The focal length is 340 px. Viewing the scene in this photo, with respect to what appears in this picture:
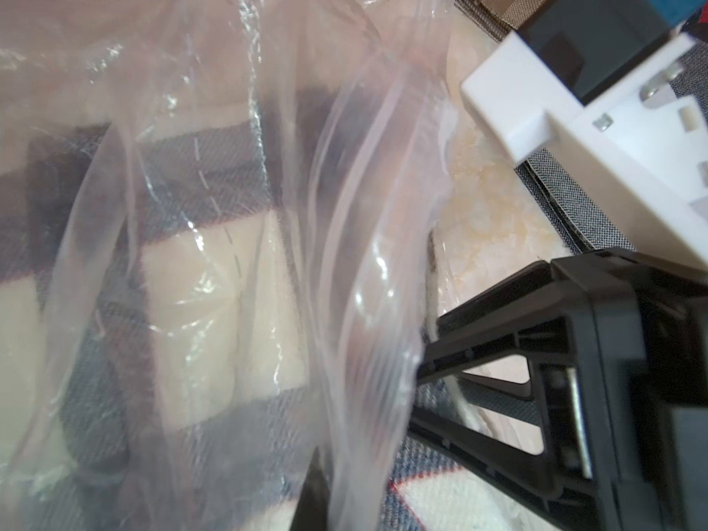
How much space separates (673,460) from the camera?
8.5 centimetres

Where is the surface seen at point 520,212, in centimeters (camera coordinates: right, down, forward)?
(14.7, -4.4, 31.3)

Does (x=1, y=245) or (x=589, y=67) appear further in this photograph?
(x=1, y=245)

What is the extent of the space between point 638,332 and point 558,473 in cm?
4.9

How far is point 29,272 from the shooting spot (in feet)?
0.51

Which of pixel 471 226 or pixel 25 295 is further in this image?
pixel 471 226

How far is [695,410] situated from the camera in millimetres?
84

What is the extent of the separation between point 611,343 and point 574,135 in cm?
5.6

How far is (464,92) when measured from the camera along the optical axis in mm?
95

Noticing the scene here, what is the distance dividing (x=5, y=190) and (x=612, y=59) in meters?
0.26

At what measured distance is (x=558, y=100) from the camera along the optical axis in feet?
0.31

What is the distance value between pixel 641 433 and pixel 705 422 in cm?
1.9

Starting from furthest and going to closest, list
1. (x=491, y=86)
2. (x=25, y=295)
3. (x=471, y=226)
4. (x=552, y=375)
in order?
(x=471, y=226)
(x=25, y=295)
(x=552, y=375)
(x=491, y=86)

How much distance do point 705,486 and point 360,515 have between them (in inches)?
3.13

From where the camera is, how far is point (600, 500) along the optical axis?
0.335 feet

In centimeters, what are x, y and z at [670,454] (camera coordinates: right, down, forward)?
(7.5, 4.2, 8.6)

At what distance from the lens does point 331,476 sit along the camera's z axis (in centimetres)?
7.8

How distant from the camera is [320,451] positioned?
93mm

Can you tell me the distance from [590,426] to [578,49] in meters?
0.10

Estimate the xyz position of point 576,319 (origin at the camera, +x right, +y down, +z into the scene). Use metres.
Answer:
(0.065, 0.015, 0.104)

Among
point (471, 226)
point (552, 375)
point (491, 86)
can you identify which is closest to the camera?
point (491, 86)

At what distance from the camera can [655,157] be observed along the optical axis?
10.6 cm
